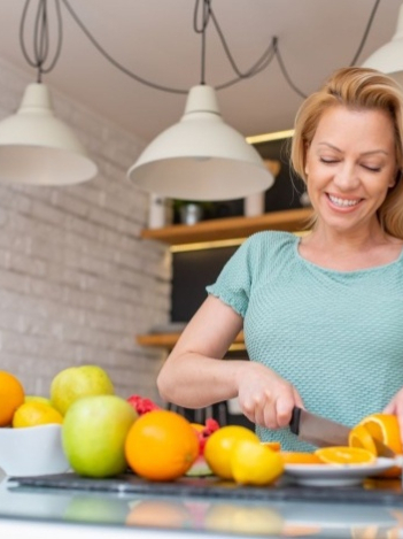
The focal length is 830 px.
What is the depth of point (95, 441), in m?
1.012
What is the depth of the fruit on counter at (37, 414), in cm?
113.9
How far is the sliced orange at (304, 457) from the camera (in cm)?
97.4
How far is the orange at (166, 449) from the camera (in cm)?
97.2
